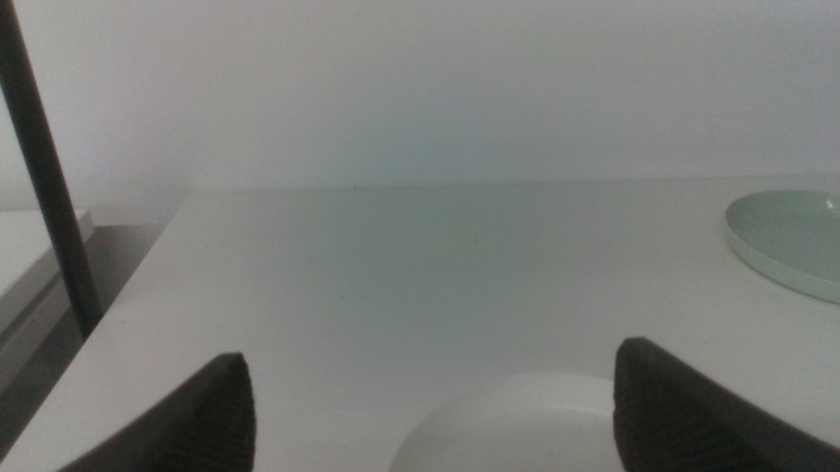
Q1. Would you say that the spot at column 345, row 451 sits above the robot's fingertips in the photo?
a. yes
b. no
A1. b.

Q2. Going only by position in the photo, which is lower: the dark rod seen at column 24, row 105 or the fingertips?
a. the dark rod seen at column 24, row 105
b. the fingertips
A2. b.

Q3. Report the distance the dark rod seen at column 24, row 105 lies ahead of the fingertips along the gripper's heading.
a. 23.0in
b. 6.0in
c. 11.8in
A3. c.

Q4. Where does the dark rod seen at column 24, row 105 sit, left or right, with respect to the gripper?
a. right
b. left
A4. b.

